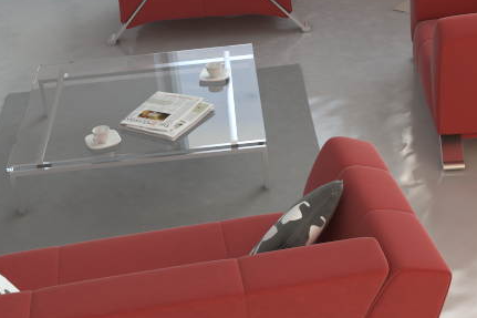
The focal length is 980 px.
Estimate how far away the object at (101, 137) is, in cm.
445.3
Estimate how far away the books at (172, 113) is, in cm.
463.3
